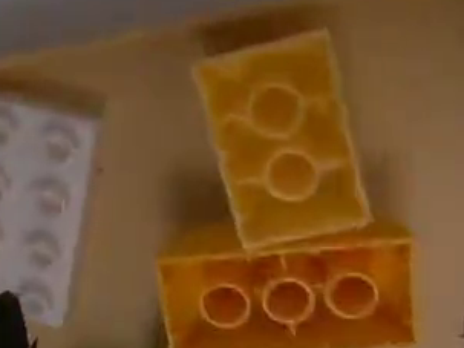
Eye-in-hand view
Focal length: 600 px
* **the tray at (441,163) distance from lens:** 0.17 meters.
* **measured depth of the yellow block at (284,144):** 0.14 meters.
* **est. length of the yellow block at (284,144):** 0.05 meters.
* **the yellow block at (284,144) - width:** 0.03 meters.
